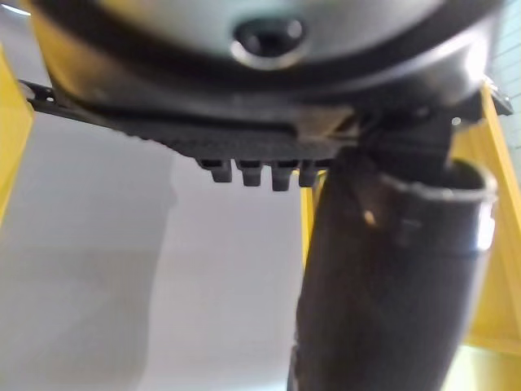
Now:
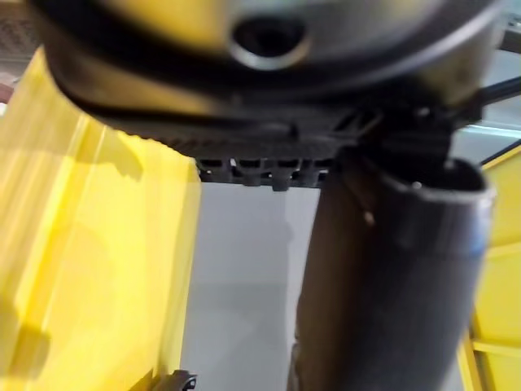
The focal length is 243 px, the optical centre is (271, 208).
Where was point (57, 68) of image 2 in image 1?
on the gripper
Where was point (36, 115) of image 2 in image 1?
out of view
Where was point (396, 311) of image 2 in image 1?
on the gripper
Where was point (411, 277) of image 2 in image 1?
on the gripper
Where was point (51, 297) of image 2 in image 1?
out of view
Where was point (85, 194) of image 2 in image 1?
out of view
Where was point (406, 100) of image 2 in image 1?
on the gripper
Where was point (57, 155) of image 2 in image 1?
out of view
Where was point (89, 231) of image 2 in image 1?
out of view
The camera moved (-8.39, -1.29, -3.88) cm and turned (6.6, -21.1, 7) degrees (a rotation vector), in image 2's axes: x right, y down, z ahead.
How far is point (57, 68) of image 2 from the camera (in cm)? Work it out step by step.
Same point in image 1: it moves with the camera, so can't triangulate
Depth by eye ≈ 4.9 cm
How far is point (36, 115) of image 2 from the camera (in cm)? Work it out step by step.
Same point in image 1: out of view, so can't triangulate
Depth by eye ≈ 13.7 cm
